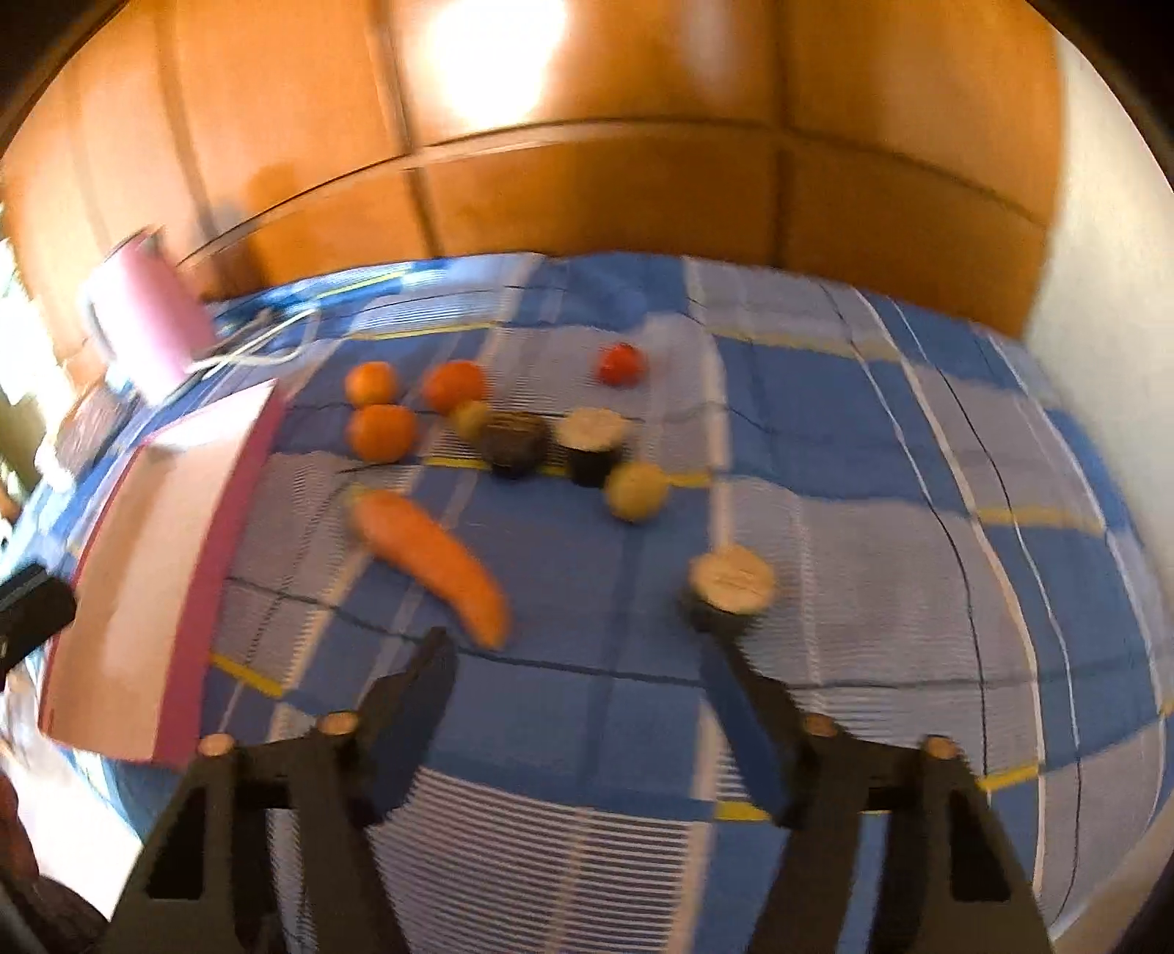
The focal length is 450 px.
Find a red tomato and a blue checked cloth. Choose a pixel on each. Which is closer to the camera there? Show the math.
Red tomato: at (621, 365), depth ≈ 27.3 cm
Blue checked cloth: at (943, 528), depth ≈ 18.6 cm
Compare the depths: 18.6 < 27.3
Closer to the camera: blue checked cloth
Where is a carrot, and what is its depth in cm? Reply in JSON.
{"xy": [397, 531], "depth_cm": 19.2}
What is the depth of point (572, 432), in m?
0.22
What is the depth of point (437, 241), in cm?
44.6
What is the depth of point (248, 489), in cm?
24.5
